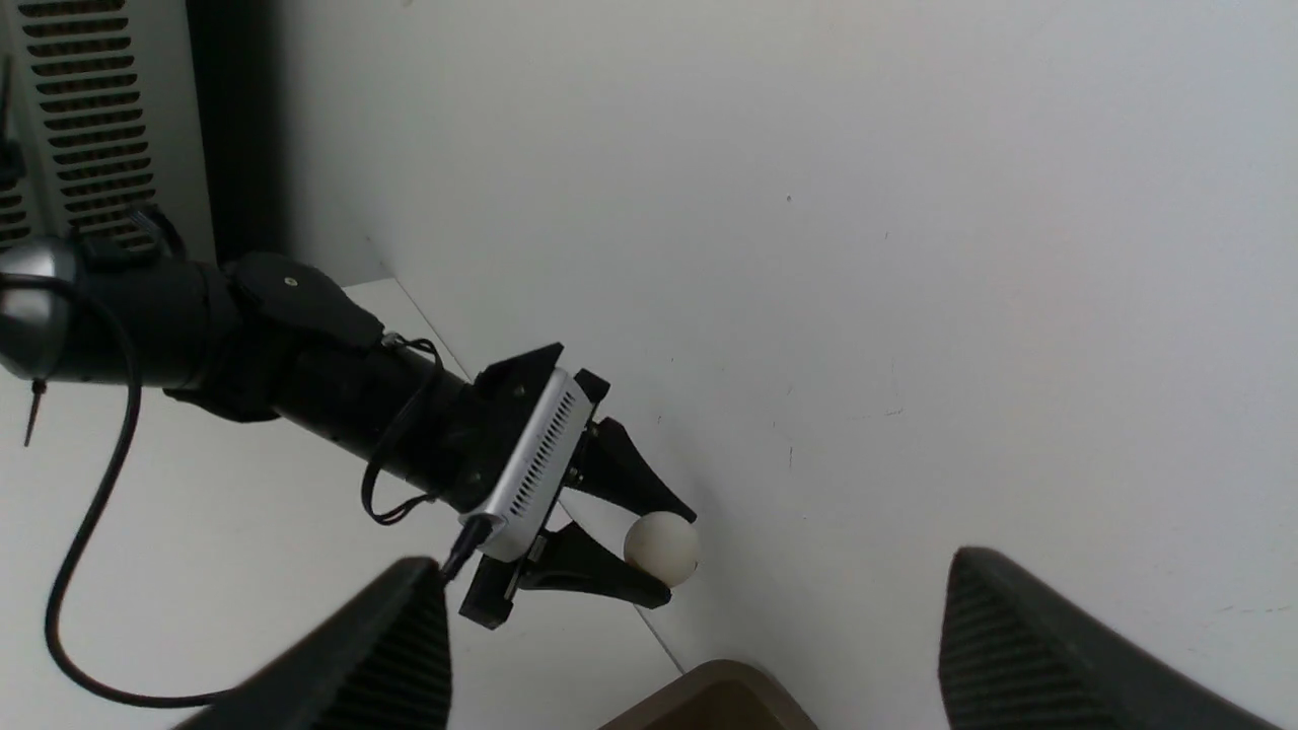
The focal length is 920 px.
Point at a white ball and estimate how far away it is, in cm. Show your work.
Position in the image: (660, 549)
Edges: (631, 527), (697, 564)
Size in the image = sqrt((697 - 631)**2 + (564 - 527)**2) = 76 px
True size ~ 4.0 cm
Distance from the camera = focal length * true size / size in the image = 920 * 4.0 / 76 = 48.4 cm
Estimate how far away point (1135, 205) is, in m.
0.331
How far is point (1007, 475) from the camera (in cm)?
40.4
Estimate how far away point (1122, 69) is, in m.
0.322
